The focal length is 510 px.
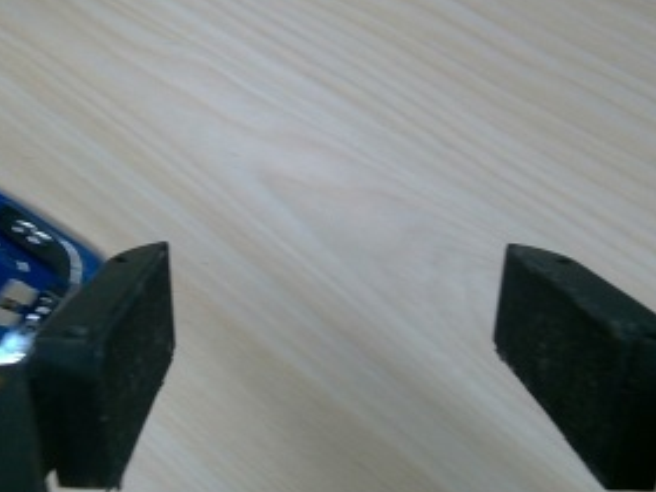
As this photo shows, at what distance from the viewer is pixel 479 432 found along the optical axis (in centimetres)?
17.7

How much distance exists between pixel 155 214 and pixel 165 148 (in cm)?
3.0

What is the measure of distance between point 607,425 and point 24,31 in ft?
0.891

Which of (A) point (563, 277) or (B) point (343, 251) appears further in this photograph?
(B) point (343, 251)

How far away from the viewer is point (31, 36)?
0.752 ft

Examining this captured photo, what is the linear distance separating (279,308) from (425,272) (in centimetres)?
5.6

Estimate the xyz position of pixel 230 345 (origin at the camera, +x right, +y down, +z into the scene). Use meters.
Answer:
(-0.036, 0.036, 0.184)

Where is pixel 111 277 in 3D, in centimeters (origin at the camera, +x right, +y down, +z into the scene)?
(-3.6, 0.5, 8.3)

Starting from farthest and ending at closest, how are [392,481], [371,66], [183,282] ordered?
1. [371,66]
2. [183,282]
3. [392,481]

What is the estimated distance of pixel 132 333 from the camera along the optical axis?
7.7 centimetres

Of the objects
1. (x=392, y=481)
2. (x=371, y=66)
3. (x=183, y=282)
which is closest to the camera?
(x=392, y=481)

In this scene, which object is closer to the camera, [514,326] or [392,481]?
[514,326]

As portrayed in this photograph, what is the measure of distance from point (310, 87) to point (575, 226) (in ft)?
0.398

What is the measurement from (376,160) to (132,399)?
6.10 inches

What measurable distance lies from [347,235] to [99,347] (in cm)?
14.1

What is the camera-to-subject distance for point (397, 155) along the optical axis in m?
0.212

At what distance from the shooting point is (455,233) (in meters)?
0.201

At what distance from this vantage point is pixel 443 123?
218 mm

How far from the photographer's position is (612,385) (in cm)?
7.2

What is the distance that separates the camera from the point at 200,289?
190mm

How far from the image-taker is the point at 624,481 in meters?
0.075

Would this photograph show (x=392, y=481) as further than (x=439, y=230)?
No

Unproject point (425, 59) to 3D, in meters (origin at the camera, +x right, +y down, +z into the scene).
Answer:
(0.043, -0.082, 0.228)
